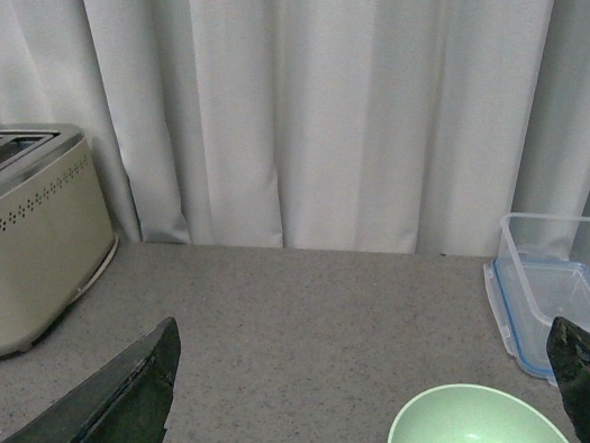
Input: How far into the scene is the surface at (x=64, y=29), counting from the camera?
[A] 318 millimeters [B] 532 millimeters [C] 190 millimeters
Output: B
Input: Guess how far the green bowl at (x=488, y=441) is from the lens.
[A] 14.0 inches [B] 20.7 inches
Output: A
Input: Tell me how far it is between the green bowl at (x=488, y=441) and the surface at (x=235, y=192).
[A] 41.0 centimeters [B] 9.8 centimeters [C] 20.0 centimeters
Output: A
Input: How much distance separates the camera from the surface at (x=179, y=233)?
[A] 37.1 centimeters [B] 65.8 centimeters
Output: B
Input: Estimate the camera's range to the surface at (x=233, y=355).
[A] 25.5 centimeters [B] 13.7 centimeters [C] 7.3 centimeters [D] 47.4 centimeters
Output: D
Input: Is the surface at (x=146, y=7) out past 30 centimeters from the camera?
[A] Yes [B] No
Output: A
